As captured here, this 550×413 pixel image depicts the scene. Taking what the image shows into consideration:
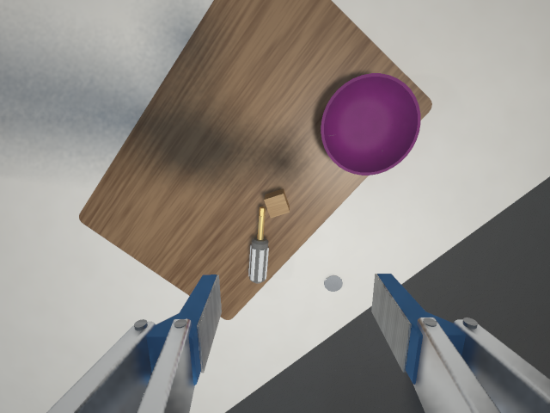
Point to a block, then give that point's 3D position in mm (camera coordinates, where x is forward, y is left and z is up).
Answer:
(277, 203), at (325, -2, 3)

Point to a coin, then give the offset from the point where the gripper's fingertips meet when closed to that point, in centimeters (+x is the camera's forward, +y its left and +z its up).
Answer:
(333, 283), offset (23.0, -6.6, -5.7)

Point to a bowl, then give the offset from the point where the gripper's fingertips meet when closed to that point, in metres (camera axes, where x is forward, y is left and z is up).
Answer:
(370, 124), offset (0.162, -0.094, 0.137)

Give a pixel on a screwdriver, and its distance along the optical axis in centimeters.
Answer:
(259, 252), 34.7 centimeters

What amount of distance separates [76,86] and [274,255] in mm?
303

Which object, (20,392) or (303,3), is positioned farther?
(20,392)

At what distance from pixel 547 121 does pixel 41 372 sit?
0.773 m

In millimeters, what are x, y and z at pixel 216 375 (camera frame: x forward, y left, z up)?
(442, 92, -263)

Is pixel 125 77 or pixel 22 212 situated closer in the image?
pixel 125 77

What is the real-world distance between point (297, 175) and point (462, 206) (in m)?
0.204

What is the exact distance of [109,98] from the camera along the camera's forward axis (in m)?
0.320

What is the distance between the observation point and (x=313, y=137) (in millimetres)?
324

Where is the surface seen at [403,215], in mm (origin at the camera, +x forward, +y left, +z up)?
(350, -158, -11)

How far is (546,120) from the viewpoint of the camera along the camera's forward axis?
1.019 ft

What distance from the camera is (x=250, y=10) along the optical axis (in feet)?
0.943

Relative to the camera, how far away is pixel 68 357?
17.38 inches

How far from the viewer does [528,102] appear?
306 millimetres

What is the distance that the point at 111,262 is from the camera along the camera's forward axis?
1.266 ft

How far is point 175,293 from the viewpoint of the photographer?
15.66 inches

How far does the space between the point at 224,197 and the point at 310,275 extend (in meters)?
0.154

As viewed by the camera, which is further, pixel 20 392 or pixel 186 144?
pixel 20 392
